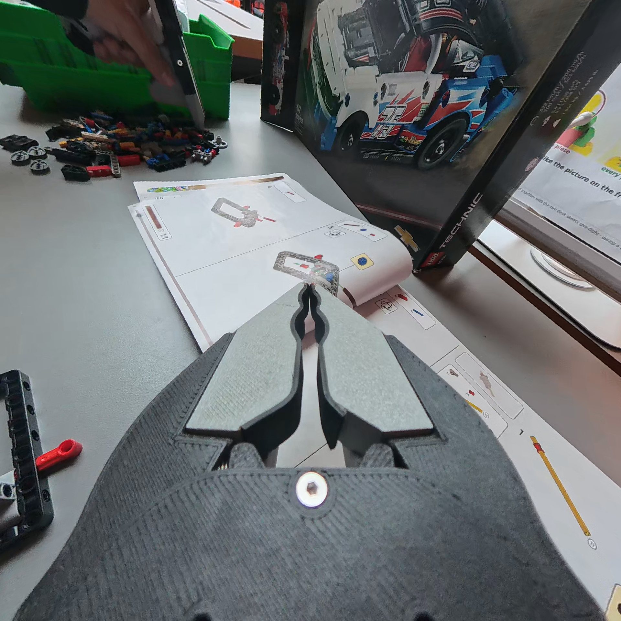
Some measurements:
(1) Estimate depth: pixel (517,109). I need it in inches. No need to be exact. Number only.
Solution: 7
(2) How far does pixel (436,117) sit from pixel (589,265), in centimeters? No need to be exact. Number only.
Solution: 19
